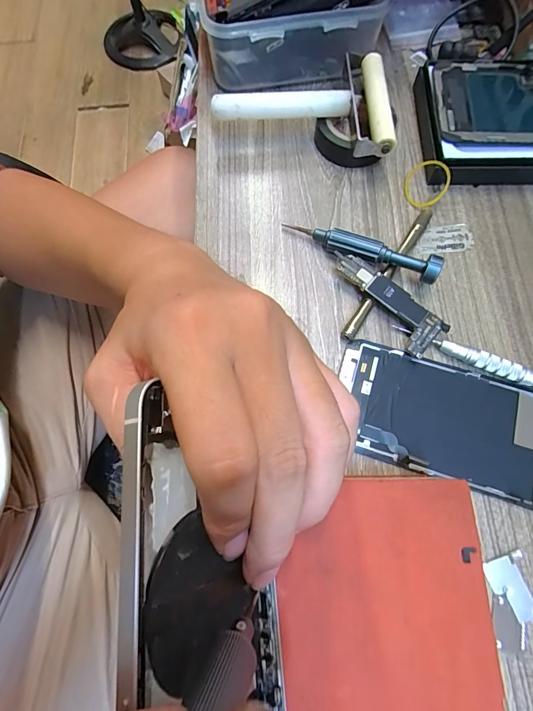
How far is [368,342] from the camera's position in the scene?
0.730ft

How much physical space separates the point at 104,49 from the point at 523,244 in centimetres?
175.9

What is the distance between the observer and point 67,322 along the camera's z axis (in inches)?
14.41

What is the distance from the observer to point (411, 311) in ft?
0.712

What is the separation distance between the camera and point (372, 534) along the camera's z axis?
156 millimetres

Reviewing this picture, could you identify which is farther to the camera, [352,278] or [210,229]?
[210,229]

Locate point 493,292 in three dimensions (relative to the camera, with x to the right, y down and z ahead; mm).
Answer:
(150, -41, 232)

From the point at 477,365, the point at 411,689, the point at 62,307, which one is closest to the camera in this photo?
the point at 411,689

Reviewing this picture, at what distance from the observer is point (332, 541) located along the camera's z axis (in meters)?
0.156

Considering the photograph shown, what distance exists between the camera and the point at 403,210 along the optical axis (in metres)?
0.252

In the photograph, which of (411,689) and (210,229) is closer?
(411,689)

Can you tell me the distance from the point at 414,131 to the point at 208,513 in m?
0.305

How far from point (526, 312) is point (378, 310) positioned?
0.096 m

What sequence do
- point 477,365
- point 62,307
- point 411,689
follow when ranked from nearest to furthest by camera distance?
point 411,689 < point 477,365 < point 62,307

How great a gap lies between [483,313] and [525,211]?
0.088m

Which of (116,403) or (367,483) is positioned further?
(367,483)

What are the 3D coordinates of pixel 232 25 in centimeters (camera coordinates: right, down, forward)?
(-2.3, -22.6, 23.9)

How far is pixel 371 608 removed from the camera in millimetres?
147

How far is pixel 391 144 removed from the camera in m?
0.233

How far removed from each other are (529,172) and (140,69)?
1567 millimetres

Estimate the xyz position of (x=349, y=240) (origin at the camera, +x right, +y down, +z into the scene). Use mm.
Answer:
(54, -74, 227)

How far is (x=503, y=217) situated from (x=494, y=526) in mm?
203

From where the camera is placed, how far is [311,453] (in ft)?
0.427
